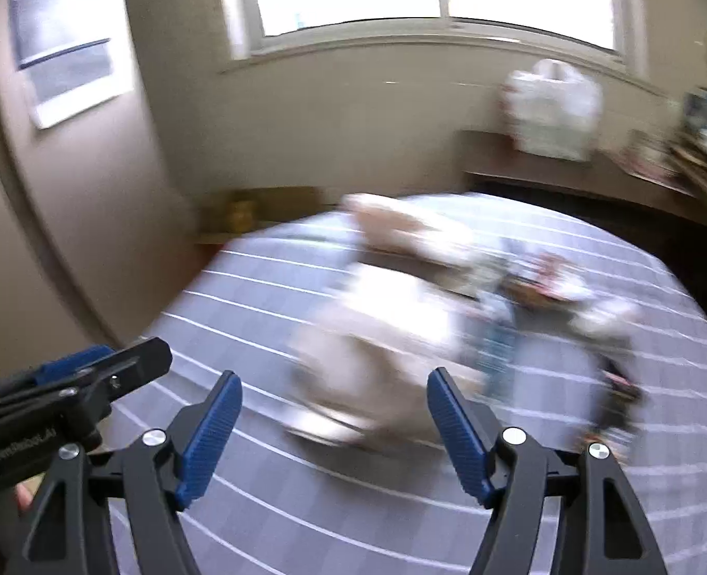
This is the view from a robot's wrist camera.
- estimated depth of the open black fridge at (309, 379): not in view
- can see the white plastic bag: true
